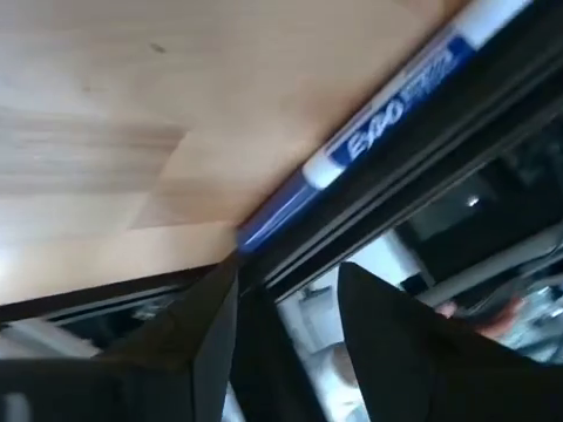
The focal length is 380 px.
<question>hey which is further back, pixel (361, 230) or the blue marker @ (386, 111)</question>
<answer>Pixel (361, 230).</answer>
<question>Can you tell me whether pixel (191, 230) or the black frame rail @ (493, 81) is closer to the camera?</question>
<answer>The black frame rail @ (493, 81).</answer>
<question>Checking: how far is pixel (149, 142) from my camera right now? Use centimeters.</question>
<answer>Approximately 8.5 centimeters.</answer>
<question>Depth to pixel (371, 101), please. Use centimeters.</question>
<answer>Approximately 11.3 centimeters.</answer>
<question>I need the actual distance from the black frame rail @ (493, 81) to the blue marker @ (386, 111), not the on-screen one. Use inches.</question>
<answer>Approximately 1.3 inches.</answer>
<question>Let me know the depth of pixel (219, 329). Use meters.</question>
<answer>Approximately 0.068 meters.</answer>
